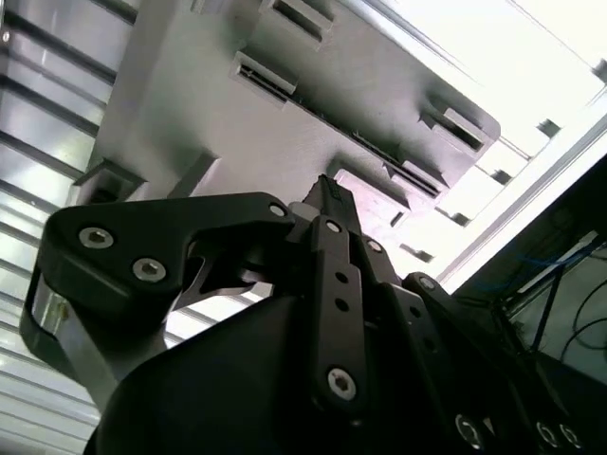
The grey holder plate seen at (210, 85) is how far from the camera in mm? Roughly is fine. Just the number. 223
depth of the spot at pixel (129, 357)
Use mm. Roughly is fine. Just the number. 70
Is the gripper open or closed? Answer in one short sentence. The gripper is closed.
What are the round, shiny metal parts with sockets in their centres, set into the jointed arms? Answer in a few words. Screws or bolts
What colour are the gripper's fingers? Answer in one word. Black
